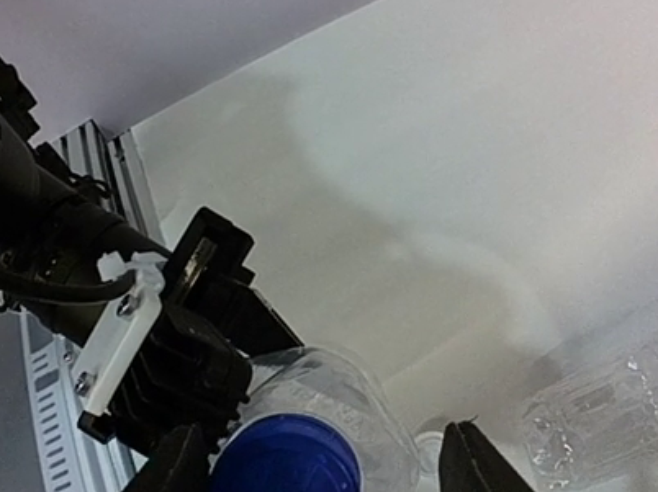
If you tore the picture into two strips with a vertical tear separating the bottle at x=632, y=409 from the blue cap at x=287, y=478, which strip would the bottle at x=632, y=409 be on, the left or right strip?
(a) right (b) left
(a)
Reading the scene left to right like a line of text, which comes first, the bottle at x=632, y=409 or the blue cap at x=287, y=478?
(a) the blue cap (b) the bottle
(a)
